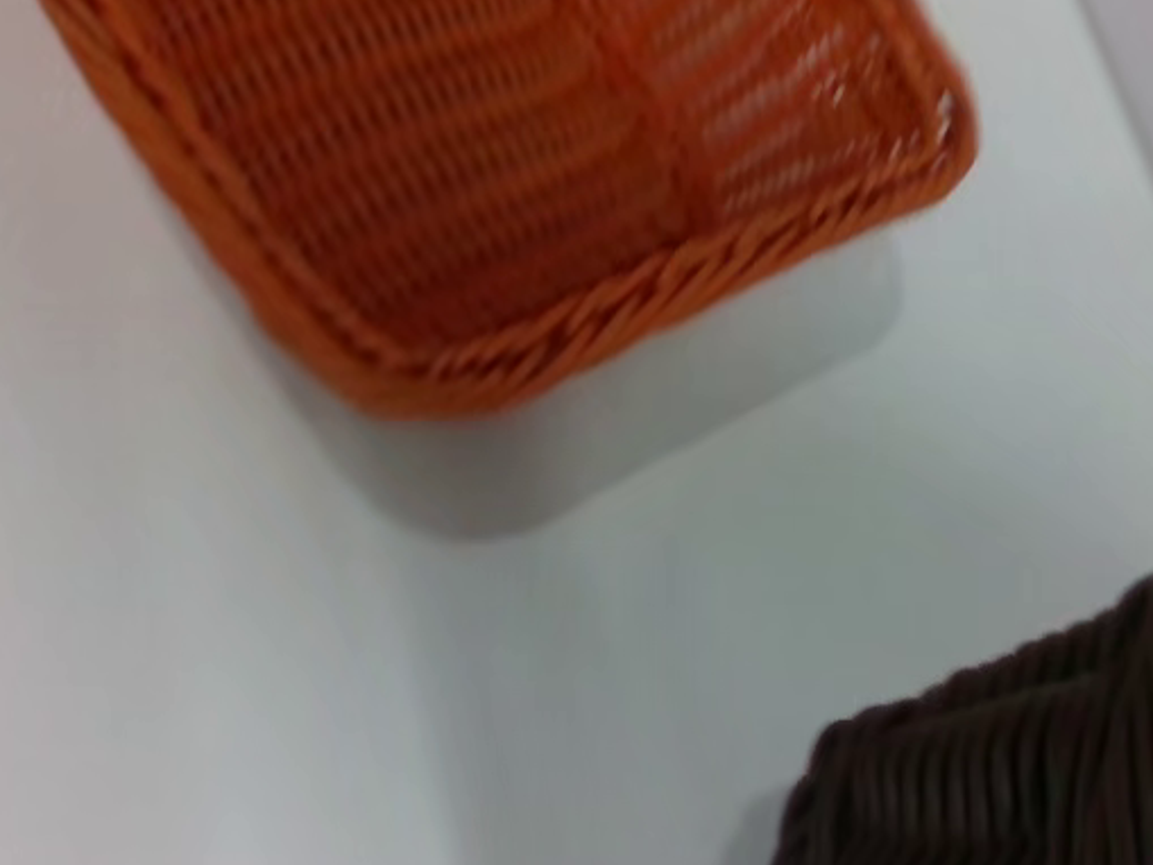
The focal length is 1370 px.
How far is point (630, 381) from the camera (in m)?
0.399
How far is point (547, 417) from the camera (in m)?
0.384
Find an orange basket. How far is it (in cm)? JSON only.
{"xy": [488, 107], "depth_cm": 40.7}
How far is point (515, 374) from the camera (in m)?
0.285
